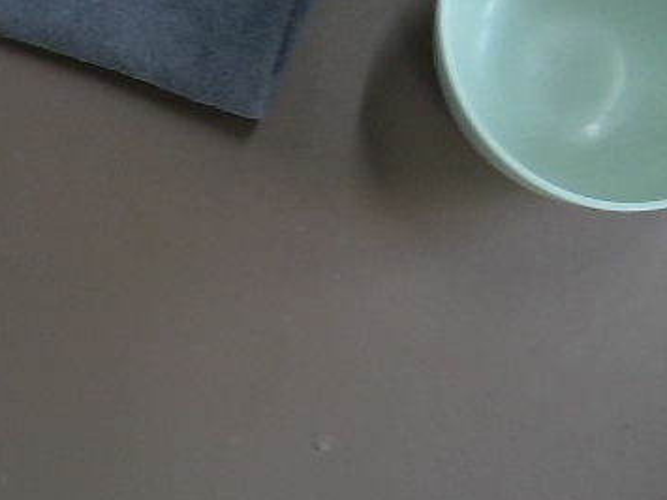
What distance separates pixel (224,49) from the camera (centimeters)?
35.4 cm
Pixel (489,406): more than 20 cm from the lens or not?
yes
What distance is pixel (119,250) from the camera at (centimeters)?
35.0 cm
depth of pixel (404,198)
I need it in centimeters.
37.1 cm
